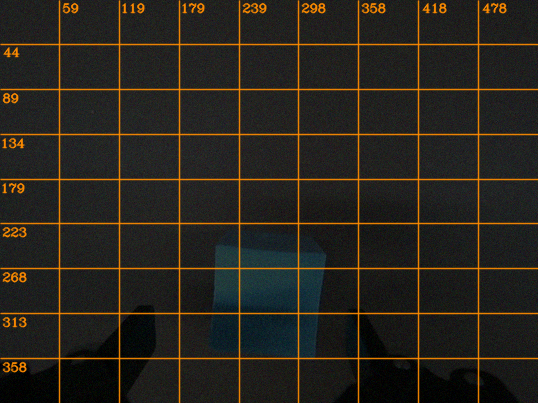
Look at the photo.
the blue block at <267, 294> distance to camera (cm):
16
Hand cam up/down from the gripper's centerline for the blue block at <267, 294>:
up
